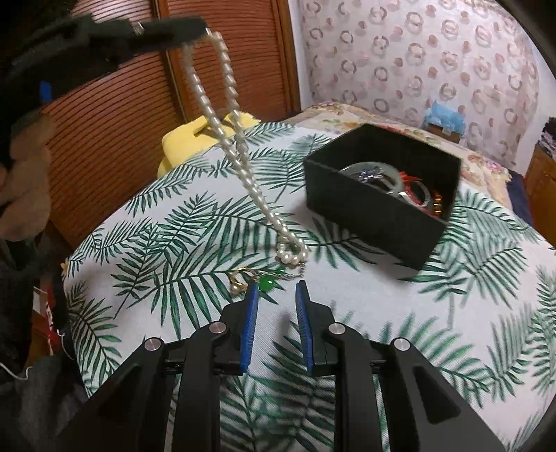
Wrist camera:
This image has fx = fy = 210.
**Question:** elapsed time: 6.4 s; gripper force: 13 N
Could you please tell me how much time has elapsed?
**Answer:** The elapsed time is 6.4 s.

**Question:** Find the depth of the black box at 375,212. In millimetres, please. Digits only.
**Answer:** 148

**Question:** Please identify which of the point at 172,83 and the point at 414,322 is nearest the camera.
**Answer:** point at 414,322

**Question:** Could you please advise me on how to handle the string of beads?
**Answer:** Lift it gently and slowly so that it doesn't snag or break.

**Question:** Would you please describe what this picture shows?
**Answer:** A black gripper is holding a string of pale beads over a leaf-patterned cloth, with more jewelry-like items lying on it and an open black box of other items nearby.

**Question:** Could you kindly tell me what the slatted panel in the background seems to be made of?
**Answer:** It seems to be made of brown wood.

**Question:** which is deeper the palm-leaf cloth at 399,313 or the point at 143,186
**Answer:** point at 143,186

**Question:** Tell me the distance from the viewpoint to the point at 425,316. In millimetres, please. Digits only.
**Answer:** 121

